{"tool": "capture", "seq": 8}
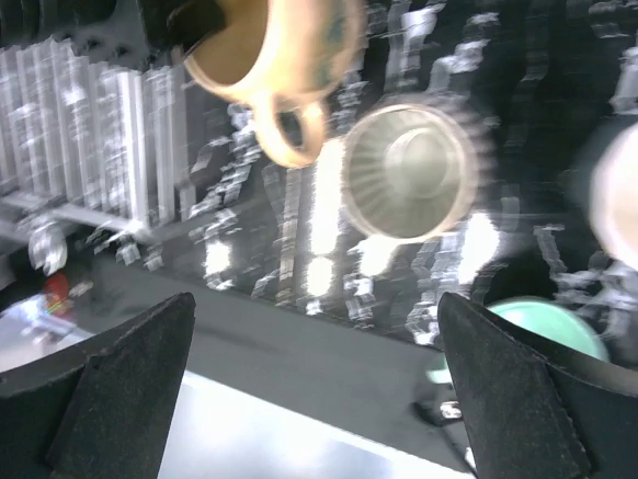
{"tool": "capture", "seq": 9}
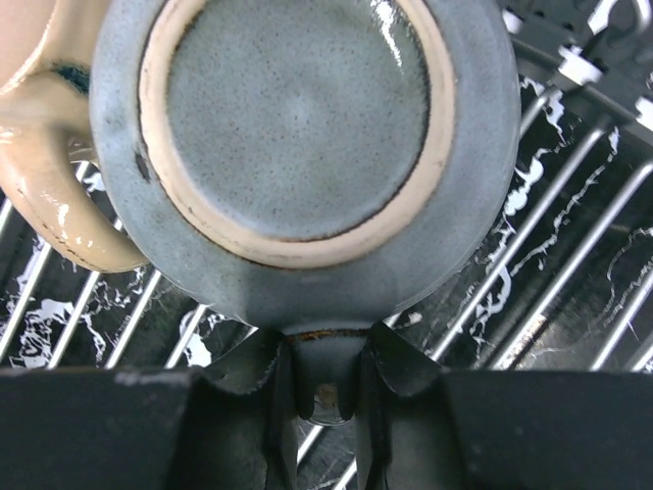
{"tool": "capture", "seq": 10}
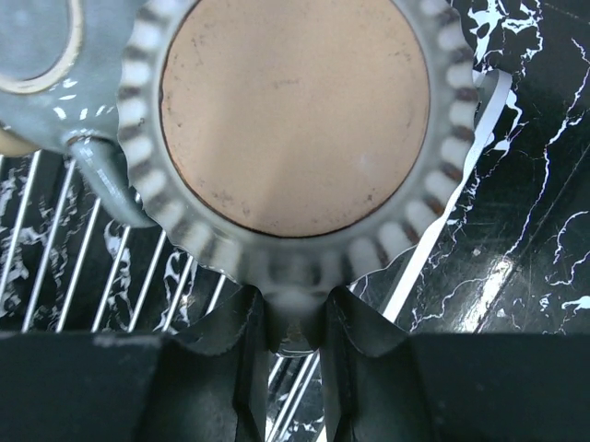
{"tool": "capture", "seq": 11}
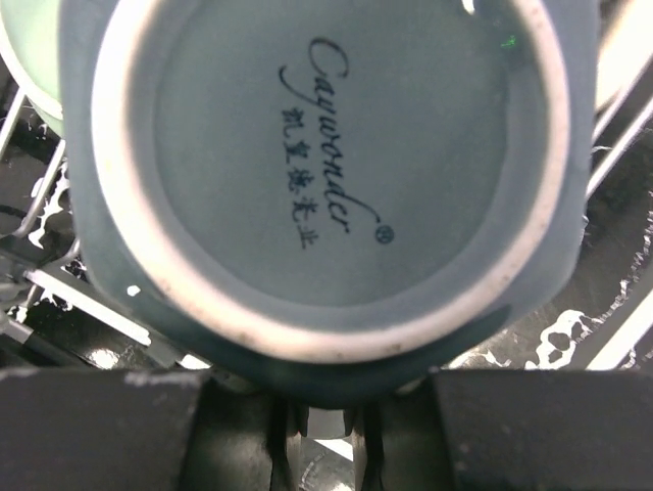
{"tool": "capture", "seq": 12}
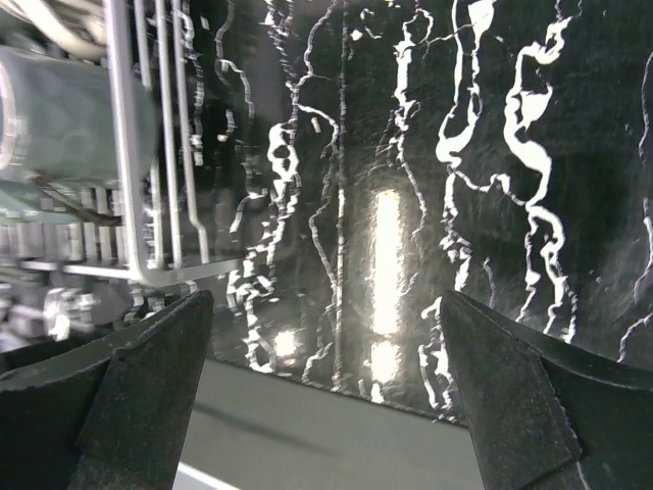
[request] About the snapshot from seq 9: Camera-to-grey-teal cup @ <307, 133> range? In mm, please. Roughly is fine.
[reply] ~68 millimetres
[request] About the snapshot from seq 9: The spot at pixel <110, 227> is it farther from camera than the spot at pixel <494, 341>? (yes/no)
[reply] No
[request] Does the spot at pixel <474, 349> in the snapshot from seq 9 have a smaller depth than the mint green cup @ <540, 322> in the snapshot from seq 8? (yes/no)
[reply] Yes
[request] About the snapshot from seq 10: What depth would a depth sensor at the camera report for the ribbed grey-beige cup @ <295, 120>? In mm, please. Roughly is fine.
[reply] ~78 millimetres
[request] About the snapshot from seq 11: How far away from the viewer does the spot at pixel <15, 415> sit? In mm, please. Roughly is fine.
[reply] ~32 millimetres
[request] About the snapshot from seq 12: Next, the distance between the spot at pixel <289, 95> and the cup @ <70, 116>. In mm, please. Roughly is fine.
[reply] ~145 millimetres
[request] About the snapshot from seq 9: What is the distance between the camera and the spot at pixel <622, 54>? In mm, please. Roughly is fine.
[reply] ~120 millimetres
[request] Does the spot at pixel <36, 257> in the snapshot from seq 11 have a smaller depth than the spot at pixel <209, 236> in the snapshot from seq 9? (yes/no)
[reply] No
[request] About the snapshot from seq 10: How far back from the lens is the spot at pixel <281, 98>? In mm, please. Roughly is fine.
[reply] ~77 millimetres
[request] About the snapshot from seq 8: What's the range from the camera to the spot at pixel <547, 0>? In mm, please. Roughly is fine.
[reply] ~279 millimetres
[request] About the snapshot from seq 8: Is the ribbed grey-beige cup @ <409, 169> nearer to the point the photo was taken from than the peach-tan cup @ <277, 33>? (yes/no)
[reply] No
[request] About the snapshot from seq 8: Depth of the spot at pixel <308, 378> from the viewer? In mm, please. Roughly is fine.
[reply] ~434 millimetres
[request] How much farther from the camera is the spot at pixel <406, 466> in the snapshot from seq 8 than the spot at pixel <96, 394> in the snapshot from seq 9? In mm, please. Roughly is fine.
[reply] 384 millimetres
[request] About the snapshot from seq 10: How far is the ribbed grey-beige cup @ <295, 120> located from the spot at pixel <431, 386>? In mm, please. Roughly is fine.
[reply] ~61 millimetres
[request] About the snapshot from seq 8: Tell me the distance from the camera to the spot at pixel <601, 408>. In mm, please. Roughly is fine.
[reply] ~62 millimetres
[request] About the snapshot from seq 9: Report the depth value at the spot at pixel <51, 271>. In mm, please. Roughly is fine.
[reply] ~219 millimetres
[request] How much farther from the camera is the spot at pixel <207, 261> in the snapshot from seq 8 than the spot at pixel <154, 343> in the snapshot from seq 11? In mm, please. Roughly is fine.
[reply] 279 millimetres
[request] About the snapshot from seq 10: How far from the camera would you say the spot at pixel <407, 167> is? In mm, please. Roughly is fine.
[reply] ~84 millimetres
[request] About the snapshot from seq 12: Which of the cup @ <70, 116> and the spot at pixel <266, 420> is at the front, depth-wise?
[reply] The cup @ <70, 116>
